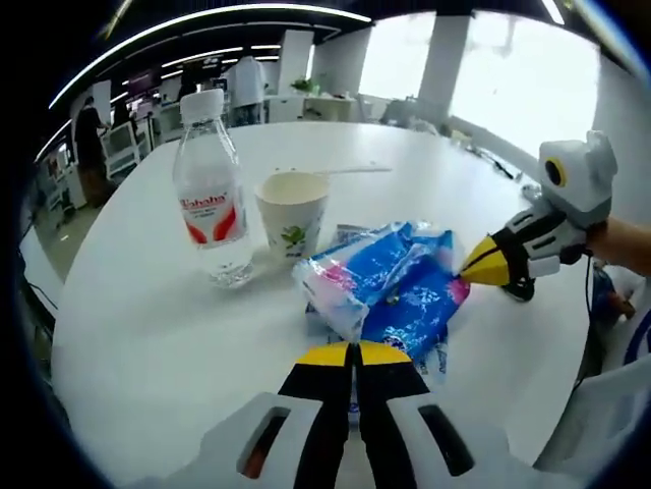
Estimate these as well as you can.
[request] Looking at this photo, what's the depth of the surface at (x=205, y=208)?
[reply] Its depth is about 12.8 cm.
[request] Which is the more distant of the surface at (x=505, y=338) and the blue plastic tissue packs at (x=392, y=290)?
[reply] the surface at (x=505, y=338)
[request] How far from the blue plastic tissue packs at (x=392, y=290) is the surface at (x=199, y=358)?
[reply] Best guess: 17.2 cm.
[request] Who's closer to the camera, the surface at (x=199, y=358) or the surface at (x=270, y=229)?
[reply] Pretty sure it's the surface at (x=199, y=358).
[request] What's the camera depth reading for the surface at (x=315, y=251)?
[reply] Roughly 24.2 cm.
[request] Does the camera see the surface at (x=445, y=197) at a greater distance than the surface at (x=475, y=267)? (yes/no)
[reply] Yes
